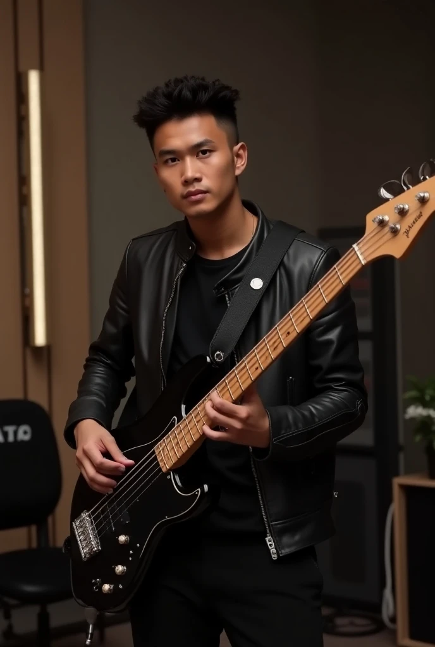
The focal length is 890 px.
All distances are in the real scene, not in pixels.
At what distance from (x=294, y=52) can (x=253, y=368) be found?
12.0 feet

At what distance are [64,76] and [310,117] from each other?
4.99ft

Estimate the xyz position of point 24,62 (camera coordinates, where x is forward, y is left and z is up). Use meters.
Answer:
(3.74, 0.81, 1.09)

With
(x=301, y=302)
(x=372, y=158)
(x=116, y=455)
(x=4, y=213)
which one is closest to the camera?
(x=301, y=302)

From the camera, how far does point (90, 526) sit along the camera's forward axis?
1.82 m

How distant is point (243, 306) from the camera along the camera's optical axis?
5.46 feet

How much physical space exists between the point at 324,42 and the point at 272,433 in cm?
381

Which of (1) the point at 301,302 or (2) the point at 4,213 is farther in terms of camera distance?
(2) the point at 4,213

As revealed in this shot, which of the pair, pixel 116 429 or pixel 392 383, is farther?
pixel 392 383

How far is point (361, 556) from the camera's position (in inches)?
158

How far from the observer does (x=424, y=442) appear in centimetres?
422

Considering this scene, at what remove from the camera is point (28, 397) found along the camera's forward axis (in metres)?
3.77

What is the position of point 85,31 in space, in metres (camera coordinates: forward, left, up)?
(3.95, 0.58, 1.29)

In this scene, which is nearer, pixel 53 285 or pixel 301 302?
pixel 301 302

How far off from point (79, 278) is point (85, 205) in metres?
0.32

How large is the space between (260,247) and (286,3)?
11.3 feet

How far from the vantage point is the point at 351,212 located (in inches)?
184

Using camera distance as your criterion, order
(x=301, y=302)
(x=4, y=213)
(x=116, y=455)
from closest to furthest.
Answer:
(x=301, y=302)
(x=116, y=455)
(x=4, y=213)

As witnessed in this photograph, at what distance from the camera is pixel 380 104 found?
4.55 meters

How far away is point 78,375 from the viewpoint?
388cm

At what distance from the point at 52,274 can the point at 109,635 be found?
1.56m

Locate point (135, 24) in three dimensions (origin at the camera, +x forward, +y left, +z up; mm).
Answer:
(4074, 373, 1362)

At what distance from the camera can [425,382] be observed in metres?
4.24
